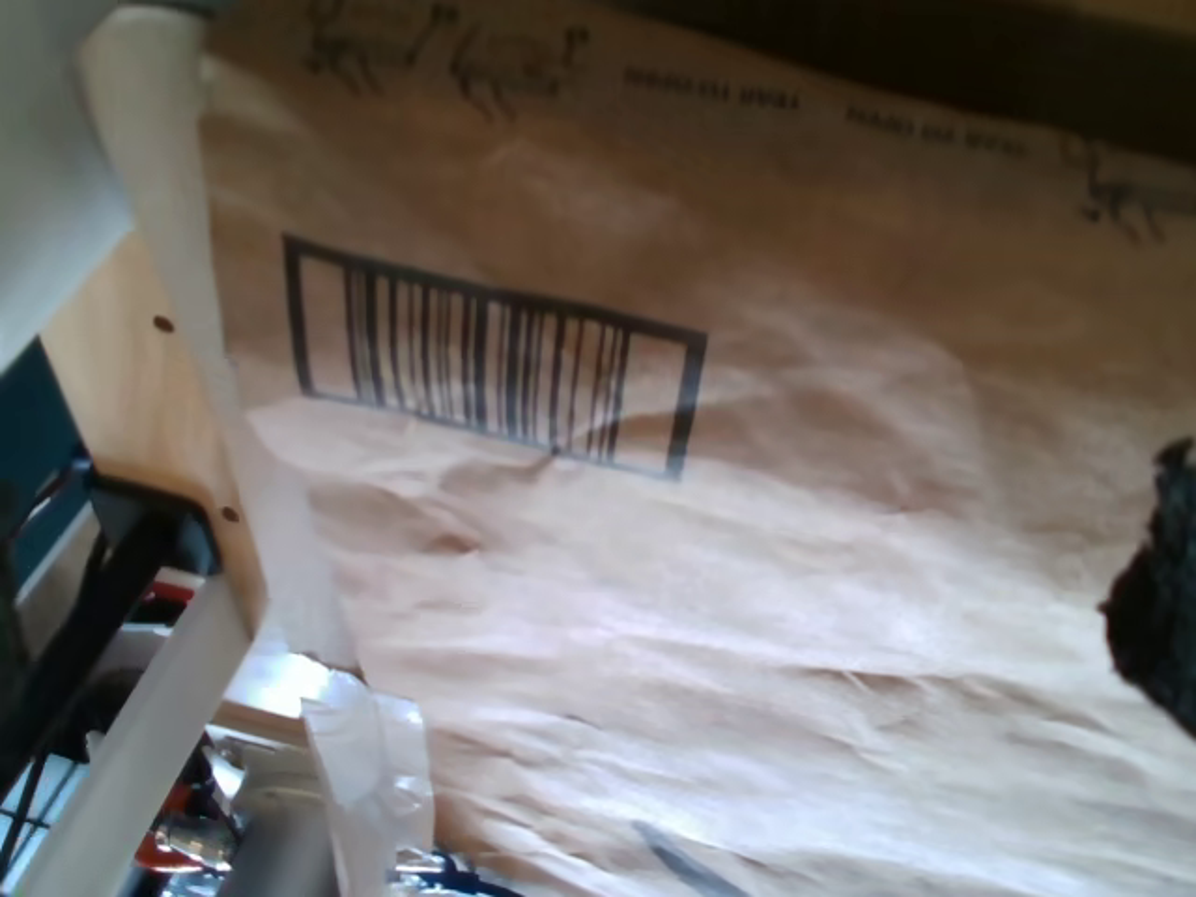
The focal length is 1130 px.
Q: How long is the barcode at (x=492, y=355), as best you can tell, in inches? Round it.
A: 3 inches
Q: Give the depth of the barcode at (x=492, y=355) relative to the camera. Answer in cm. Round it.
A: 20 centimeters
